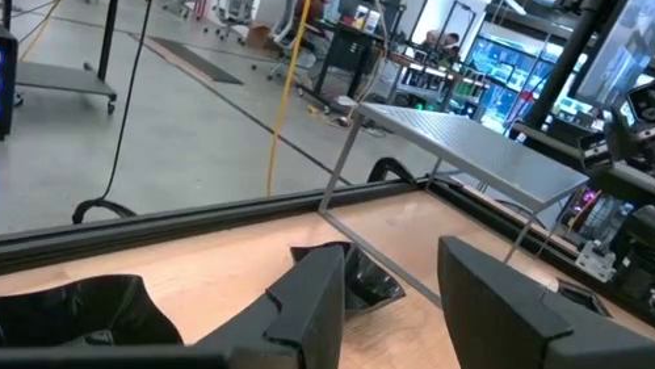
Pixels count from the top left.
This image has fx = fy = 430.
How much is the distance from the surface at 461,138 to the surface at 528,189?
13.2 centimeters
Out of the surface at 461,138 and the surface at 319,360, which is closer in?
the surface at 319,360
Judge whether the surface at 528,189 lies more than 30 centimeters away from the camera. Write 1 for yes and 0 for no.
1
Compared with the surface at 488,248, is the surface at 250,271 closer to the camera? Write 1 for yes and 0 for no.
1
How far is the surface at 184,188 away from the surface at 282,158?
90.7 centimeters
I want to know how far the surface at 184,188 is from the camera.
210.3 centimeters
